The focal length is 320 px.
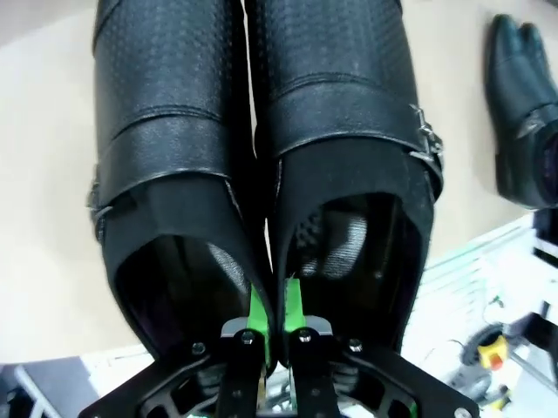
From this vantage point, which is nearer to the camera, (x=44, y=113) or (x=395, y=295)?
(x=395, y=295)

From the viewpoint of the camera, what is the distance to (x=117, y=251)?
0.325 feet

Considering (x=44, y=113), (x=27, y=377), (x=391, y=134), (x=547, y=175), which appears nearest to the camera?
(x=391, y=134)

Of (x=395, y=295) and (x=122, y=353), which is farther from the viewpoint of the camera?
(x=122, y=353)

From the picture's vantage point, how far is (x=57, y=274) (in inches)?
10.15

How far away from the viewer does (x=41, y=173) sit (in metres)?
0.231

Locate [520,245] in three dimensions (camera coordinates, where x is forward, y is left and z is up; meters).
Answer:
(0.606, -0.589, -0.076)

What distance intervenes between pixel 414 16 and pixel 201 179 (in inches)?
13.26

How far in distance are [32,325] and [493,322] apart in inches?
35.34

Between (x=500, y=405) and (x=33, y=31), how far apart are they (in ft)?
4.454

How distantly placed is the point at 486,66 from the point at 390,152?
38.4cm

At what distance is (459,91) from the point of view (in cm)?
32.9

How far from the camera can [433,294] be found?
58.9 centimetres

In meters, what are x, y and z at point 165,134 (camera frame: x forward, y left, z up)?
(0.100, 0.038, 0.027)

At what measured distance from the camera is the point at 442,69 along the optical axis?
12.40 inches

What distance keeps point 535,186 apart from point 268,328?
0.401 meters

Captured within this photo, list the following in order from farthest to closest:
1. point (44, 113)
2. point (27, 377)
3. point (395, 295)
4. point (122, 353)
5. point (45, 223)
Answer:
point (27, 377), point (122, 353), point (45, 223), point (44, 113), point (395, 295)

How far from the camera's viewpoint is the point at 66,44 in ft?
0.681

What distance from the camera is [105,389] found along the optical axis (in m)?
0.433

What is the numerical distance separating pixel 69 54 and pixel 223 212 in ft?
0.805

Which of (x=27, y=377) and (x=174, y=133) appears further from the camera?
(x=27, y=377)

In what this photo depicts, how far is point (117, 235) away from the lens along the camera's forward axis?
99 millimetres

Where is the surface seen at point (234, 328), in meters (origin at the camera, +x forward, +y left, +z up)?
(0.111, 0.016, -0.043)
